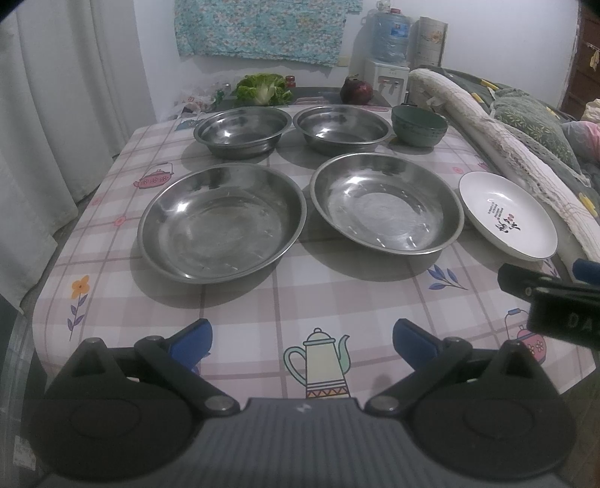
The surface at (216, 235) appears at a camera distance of 32.3 centimetres.
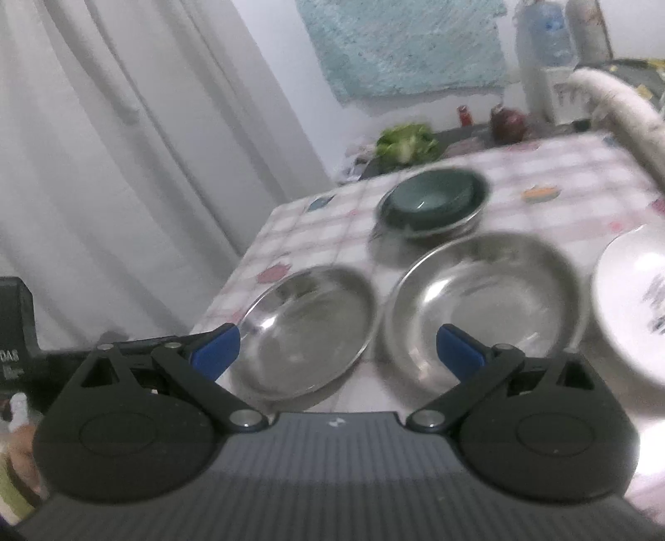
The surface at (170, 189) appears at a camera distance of 126.4 centimetres.
